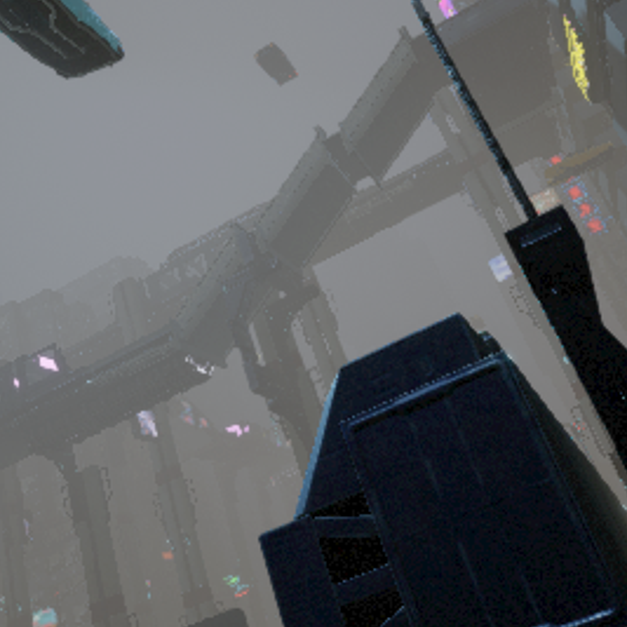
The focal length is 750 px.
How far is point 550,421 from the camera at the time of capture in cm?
619

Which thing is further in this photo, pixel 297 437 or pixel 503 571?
pixel 297 437

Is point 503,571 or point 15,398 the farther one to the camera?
point 15,398

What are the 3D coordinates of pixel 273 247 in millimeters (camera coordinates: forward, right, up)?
(41867, -2309, 3844)

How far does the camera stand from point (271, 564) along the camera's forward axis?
508 centimetres

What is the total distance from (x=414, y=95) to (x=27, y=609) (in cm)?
4921

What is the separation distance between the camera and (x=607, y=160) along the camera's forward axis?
48.4m

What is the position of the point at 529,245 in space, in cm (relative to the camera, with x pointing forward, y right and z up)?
(662, 188, 62)

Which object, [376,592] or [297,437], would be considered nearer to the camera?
[376,592]

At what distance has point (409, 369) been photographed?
5.05 m

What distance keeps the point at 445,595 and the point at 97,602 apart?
4646 centimetres

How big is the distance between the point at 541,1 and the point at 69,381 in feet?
107

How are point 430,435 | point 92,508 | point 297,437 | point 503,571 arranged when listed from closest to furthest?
point 503,571 < point 430,435 < point 297,437 < point 92,508

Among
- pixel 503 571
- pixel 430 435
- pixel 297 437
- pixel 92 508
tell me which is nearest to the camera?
pixel 503 571

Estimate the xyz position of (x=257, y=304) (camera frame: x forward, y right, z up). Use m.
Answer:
(45.44, -3.49, 0.75)

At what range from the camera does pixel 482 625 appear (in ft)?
14.8

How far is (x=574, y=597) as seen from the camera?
4361 mm

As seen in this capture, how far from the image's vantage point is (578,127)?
2169 inches

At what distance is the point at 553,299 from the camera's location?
6.40 meters

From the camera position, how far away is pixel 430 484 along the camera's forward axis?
4.81 meters

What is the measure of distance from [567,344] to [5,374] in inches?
1763

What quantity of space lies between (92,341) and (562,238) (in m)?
63.9

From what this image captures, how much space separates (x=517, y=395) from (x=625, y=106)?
96.6 feet
